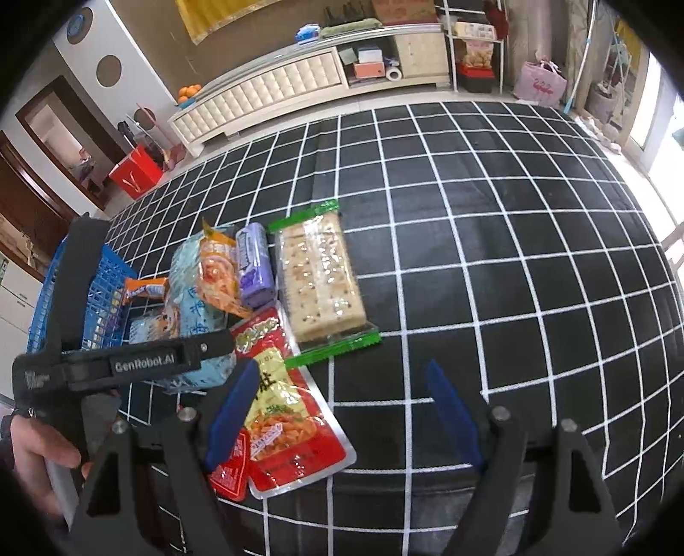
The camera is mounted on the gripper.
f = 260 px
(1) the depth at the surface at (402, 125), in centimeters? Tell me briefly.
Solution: It's about 27.9 centimetres away.
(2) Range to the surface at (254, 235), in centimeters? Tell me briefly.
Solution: Looks like 22.4 centimetres.
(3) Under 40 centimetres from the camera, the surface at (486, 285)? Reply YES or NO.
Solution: YES.
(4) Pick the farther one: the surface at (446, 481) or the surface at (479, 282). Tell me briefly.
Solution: Probably the surface at (479, 282).
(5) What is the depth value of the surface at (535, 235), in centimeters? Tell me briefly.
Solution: Approximately 17.2 centimetres.
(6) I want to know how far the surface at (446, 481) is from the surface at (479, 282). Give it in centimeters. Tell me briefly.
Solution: About 13.8 centimetres apart.
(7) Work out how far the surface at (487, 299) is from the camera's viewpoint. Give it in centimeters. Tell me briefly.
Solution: Somewhere near 16.4 centimetres.
